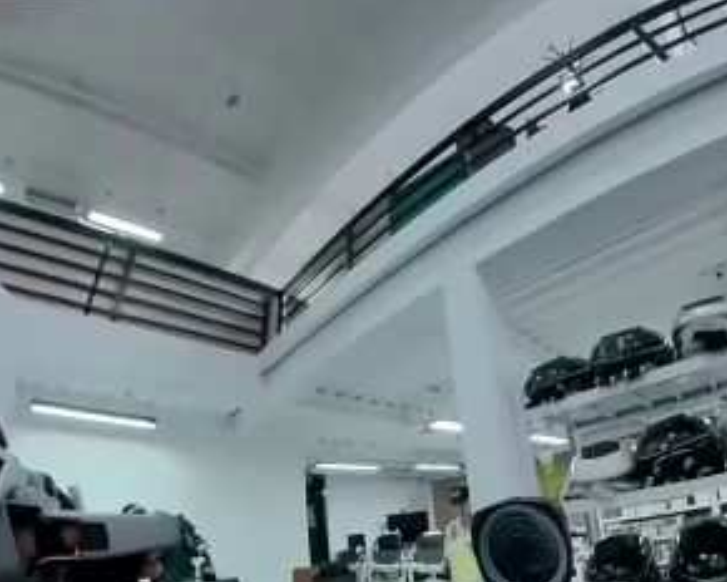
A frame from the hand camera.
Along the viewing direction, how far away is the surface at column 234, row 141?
4652 mm.
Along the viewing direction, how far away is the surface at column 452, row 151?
2933 mm.
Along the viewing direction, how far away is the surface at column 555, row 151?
1644 mm.
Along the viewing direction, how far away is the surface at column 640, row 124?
1418 mm.
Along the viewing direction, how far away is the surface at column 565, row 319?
2846 mm.
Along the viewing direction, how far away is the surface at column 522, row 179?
1794 mm.
